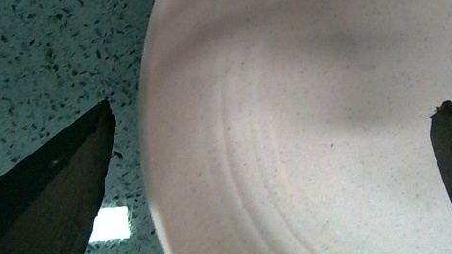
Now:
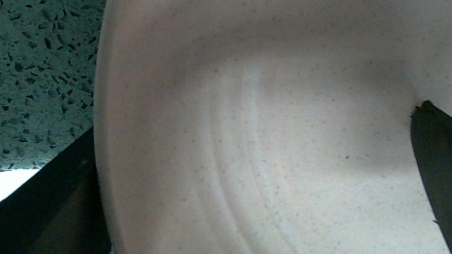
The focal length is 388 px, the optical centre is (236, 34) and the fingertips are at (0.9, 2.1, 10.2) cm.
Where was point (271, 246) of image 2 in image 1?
[270, 223]
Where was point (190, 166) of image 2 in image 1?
[204, 145]
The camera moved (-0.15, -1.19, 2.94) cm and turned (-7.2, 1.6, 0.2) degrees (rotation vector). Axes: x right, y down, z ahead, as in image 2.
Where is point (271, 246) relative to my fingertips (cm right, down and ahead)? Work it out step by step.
Same point in image 1: (270, 223)
Lens distortion: small
With the camera's turn undone = (270, 223) rotated by (7.2, -1.6, -0.2) degrees = (258, 165)
Disparity in y = 165 - 246 = -81 px
Pixels from centre = 165 - 34 = 131 px
Depth = (focal length * move down - pixels from centre * move ahead) / disparity = (388 * (-1.19) - 131 * 2.94) / (-81) = (-461.72 - 385.14) / (-81) = -846.86 / (-81) = 10.5 cm
Right of the camera = (x - centre x) * depth / focal length = (271 - 236) * 10.5 / 388 = 0.9 cm
Down from the camera = (y - centre y) * depth / focal length = (246 - 34) * 10.5 / 388 = 5.7 cm
Offset = (right, down, depth) - fingertips = (0.9, 5.7, 10.5) - (0.9, 2.1, 10.2) = (0.0, 3.6, 0.3) cm
Would closing now pinch that exact spot? no
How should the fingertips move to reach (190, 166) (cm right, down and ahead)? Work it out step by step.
Same point in image 1: (204, 145)
Lens distortion: small
With the camera's turn undone = (204, 145) rotated by (7.2, -1.6, -0.2) degrees = (194, 94)
Disparity in y = 94 - 166 = -72 px
Pixels from centre = 94 - 34 = 60 px
Depth = (focal length * move down - pixels from centre * move ahead) / disparity = (388 * (-1.19) - 60 * 2.94) / (-72) = (-461.72 - 176.4) / (-72) = -638.12 / (-72) = 8.9 cm
Right of the camera = (x - centre x) * depth / focal length = (190 - 236) * 8.9 / 388 = -1.1 cm
Down from the camera = (y - centre y) * depth / focal length = (166 - 34) * 8.9 / 388 = 3.0 cm
Offset = (right, down, depth) - fingertips = (-1.1, 3.0, 8.9) - (0.9, 2.1, 10.2) = (-2.0, 0.9, -1.3) cm
Would closing now pinch that exact spot? yes
